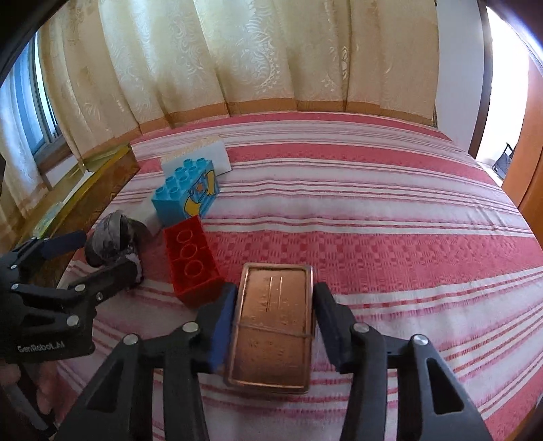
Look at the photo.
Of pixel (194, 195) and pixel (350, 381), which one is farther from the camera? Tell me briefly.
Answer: Pixel (194, 195), by depth.
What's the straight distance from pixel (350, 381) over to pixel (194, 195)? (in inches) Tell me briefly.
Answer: I get 7.0 in.
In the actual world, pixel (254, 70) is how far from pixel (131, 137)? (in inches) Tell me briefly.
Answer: Roughly 14.5 in in a straight line.
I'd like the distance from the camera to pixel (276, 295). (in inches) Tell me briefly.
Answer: I'd estimate 4.3 in.
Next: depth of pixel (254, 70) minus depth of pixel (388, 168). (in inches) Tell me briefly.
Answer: It's 4.2 in deeper.
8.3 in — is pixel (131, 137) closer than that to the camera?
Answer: no
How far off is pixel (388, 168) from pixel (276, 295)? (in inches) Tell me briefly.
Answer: That's roughly 8.4 in.
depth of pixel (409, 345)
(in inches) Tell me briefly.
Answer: Around 2.4 in.
